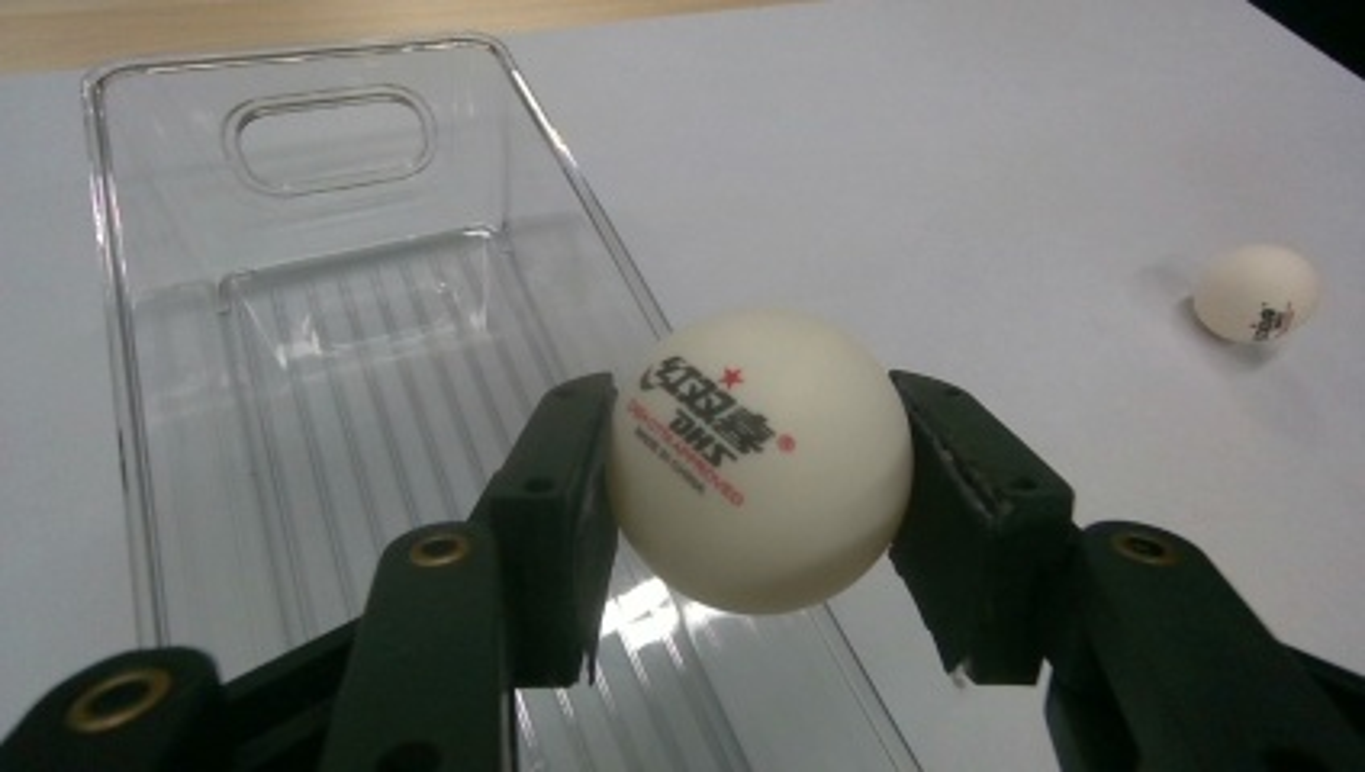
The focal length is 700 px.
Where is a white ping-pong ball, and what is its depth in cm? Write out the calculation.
Position in the image: (1257, 287)
Edge pixels: (1257, 246), (1257, 342)
Span in the image = 342 − 246 = 96 px
Real span ≈ 3.8 cm
Distance from the camera = focal length × real span ÷ span in the image = 700 × 3.8 ÷ 96 = 27.7 cm
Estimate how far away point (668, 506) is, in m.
0.081
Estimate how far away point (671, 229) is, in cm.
27.2
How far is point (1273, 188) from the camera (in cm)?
37.3
